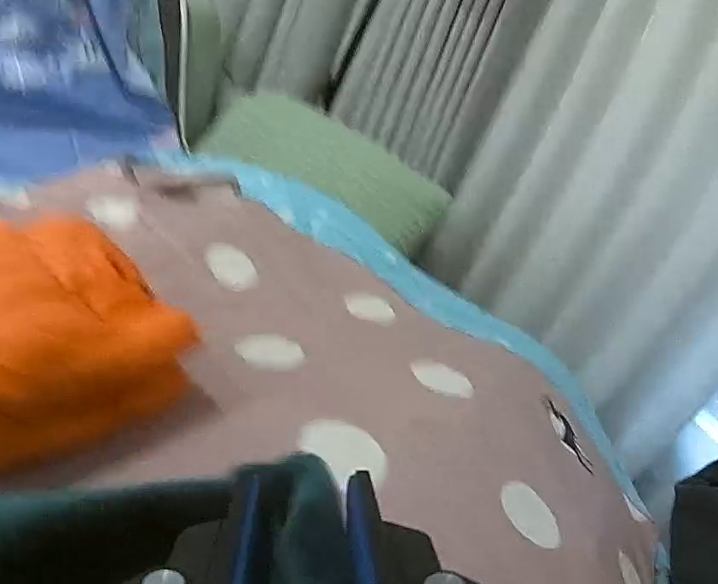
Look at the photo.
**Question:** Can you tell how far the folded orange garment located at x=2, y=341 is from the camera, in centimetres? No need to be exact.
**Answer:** Approximately 25 cm.

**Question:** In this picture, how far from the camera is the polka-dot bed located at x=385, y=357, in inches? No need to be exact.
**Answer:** Approximately 23 in.

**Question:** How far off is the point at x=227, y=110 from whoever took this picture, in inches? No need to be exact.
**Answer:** Approximately 50 in.

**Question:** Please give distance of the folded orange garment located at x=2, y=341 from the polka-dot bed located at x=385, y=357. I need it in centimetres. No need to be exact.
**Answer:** Approximately 42 cm.

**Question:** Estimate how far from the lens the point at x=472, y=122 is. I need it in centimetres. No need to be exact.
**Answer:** Approximately 108 cm.

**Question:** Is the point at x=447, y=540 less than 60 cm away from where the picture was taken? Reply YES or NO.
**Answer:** YES.

